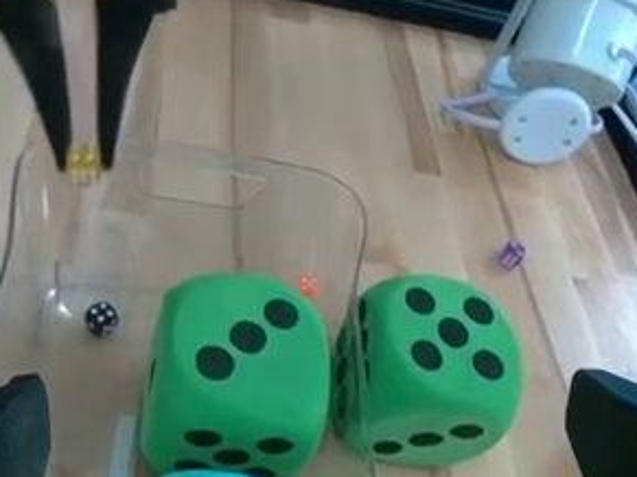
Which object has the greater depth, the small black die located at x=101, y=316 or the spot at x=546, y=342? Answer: the spot at x=546, y=342
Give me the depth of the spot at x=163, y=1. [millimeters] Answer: 274mm
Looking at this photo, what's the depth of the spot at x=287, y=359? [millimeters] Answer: 317mm
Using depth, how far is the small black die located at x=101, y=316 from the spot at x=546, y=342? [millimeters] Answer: 292mm
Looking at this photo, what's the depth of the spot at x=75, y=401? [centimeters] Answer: 36.0cm
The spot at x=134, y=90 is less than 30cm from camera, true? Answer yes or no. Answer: no
